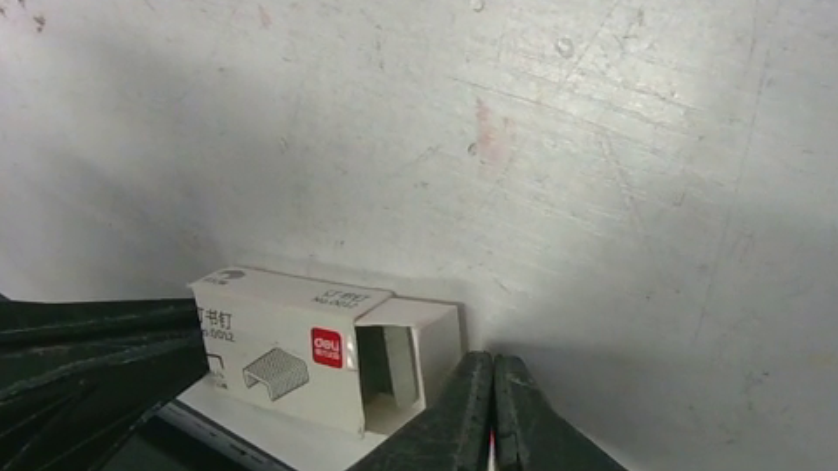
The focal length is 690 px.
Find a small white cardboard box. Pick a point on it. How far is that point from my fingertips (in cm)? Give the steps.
Where the fingertips would meet: at (492, 368), depth ~ 14.9 cm
Small white cardboard box: at (348, 358), depth ~ 14.6 cm
Ahead = object depth - fingertip depth = 14.6 - 14.9 = -0.3 cm
Right of the fingertips ~ -3.1 cm
Down from the fingertips ~ -0.2 cm
Distance = sqrt(ahead**2 + right**2 + down**2) = sqrt((-0.3)**2 + (-3.1)**2 + (-0.2)**2) = 3.1 cm
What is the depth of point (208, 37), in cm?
14.9
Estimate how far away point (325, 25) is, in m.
0.133
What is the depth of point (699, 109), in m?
0.107
